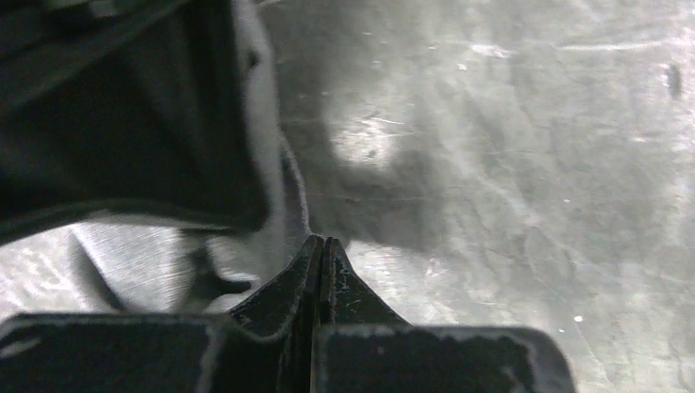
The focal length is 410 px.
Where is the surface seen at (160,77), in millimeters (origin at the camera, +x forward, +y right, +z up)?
(87, -40, 26)

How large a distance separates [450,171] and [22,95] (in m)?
0.11

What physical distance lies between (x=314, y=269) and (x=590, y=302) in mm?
93

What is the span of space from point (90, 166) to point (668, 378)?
0.18 m

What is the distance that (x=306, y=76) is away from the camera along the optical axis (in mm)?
140

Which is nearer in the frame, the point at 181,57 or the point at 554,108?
the point at 181,57

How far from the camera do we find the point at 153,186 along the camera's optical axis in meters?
0.09

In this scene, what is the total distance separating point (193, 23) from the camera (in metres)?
0.09

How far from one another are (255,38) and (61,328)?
0.12 metres

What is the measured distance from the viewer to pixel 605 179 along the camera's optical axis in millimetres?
118

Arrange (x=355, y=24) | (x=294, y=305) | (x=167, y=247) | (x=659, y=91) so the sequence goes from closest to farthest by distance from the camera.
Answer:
(x=294, y=305) < (x=659, y=91) < (x=355, y=24) < (x=167, y=247)

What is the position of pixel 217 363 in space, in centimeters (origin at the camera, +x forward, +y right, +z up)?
(3.3, -1.1, -1.3)

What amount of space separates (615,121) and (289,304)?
10.0cm

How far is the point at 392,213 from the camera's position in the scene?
0.15m

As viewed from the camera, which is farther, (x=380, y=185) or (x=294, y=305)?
(x=380, y=185)

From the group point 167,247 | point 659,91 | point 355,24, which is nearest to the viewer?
point 659,91

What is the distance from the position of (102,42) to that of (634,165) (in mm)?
131

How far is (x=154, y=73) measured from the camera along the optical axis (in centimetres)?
8.5

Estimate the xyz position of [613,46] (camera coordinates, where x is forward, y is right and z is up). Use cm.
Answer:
(10.6, 6.9, 3.9)

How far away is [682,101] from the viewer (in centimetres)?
10.5

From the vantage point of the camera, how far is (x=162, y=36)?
8.3 cm

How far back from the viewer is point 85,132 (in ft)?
0.23
